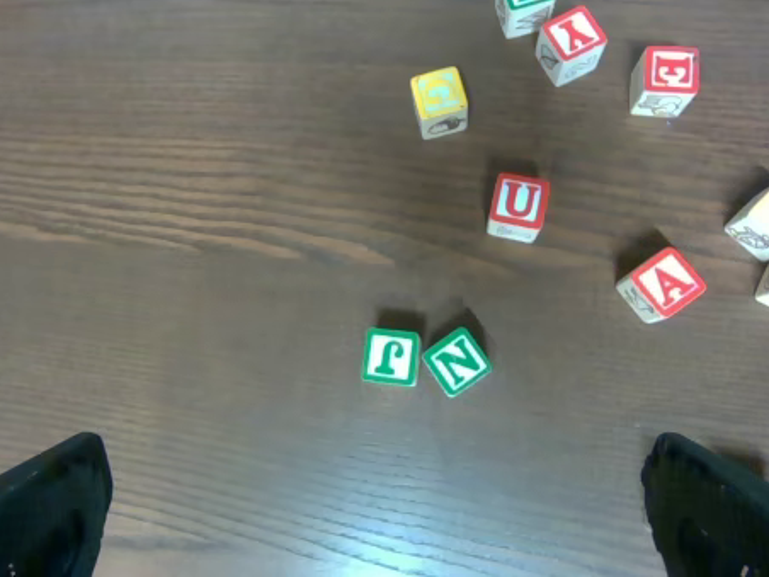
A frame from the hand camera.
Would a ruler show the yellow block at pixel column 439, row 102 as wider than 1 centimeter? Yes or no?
yes
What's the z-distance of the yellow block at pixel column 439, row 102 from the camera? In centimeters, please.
approx. 34.2 centimeters
